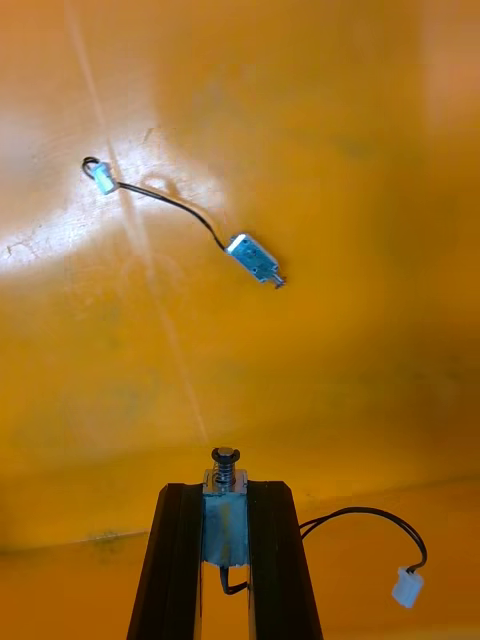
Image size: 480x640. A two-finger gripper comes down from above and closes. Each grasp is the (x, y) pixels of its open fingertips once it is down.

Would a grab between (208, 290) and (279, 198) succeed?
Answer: Yes

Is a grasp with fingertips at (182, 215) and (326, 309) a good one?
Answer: Yes

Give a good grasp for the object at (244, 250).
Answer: [[233, 288], [287, 229]]

